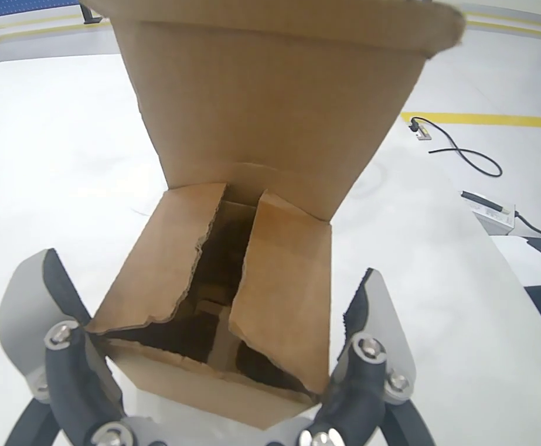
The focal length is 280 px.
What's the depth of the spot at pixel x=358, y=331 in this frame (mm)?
about 96 mm
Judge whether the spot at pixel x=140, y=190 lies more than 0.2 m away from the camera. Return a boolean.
true
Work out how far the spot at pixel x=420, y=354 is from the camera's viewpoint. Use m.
about 0.185 m
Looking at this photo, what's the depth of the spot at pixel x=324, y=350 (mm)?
about 94 mm
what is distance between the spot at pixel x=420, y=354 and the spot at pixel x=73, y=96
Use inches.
about 18.0 in
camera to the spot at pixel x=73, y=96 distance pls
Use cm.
about 33.8 cm
